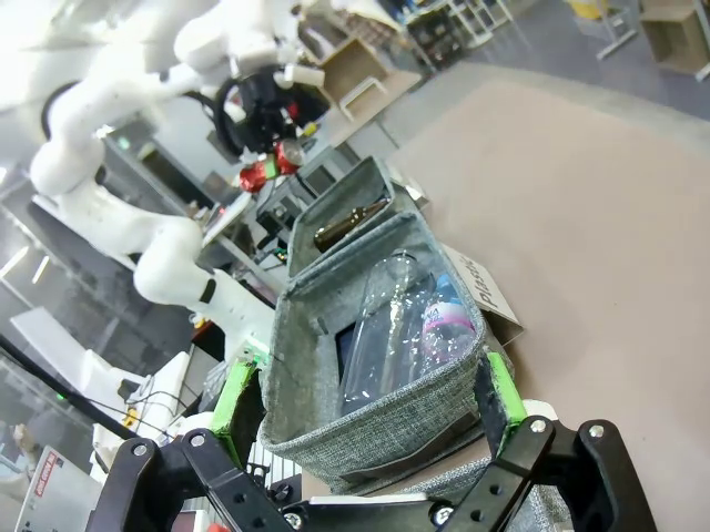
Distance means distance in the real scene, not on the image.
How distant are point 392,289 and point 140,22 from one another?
3.62 meters

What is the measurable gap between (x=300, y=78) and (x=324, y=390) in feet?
1.52

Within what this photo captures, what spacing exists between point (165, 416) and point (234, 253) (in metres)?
1.46

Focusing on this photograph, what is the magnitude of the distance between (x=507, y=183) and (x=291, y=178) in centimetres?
179.0

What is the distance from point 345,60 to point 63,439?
3.23 m

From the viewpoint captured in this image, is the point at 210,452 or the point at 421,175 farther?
the point at 421,175

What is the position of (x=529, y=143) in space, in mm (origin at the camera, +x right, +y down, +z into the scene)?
(278, -210, 580)

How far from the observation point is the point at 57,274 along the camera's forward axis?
261.1cm

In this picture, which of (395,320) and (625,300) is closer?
(625,300)

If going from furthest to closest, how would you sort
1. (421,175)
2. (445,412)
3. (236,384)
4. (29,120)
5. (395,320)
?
(29,120) > (421,175) > (395,320) > (445,412) > (236,384)

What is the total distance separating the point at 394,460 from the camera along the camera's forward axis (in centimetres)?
32.0

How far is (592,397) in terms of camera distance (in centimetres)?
27.6

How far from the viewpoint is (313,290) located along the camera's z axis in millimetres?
564

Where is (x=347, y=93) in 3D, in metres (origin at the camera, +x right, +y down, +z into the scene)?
(-0.050, -1.144, 2.366)

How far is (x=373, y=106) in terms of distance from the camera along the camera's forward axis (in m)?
2.21

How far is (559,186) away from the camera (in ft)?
1.53

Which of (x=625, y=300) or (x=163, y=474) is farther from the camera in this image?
(x=625, y=300)

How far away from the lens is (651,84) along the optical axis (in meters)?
1.67

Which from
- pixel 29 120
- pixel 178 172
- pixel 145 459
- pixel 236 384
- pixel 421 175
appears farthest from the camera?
pixel 178 172

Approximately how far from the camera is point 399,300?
53.3 cm

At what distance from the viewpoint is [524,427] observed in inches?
3.79

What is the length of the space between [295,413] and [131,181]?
4881 millimetres

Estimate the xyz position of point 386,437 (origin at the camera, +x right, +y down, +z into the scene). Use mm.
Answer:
(25, 131, 306)
